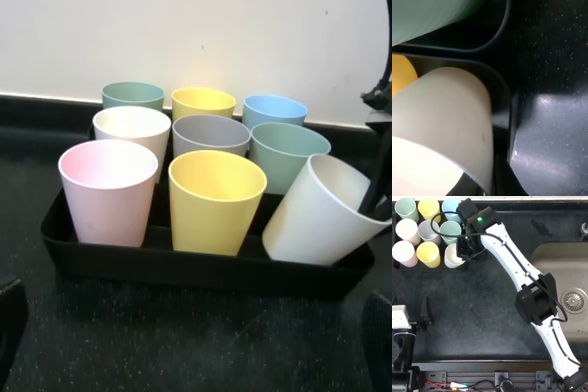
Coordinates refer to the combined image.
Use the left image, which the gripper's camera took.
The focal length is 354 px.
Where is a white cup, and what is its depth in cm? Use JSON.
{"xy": [320, 212], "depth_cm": 24.6}
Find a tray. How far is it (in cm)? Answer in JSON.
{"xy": [194, 271], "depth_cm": 27.7}
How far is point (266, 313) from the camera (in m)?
0.28
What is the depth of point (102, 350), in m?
0.24
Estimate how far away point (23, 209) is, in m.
0.36
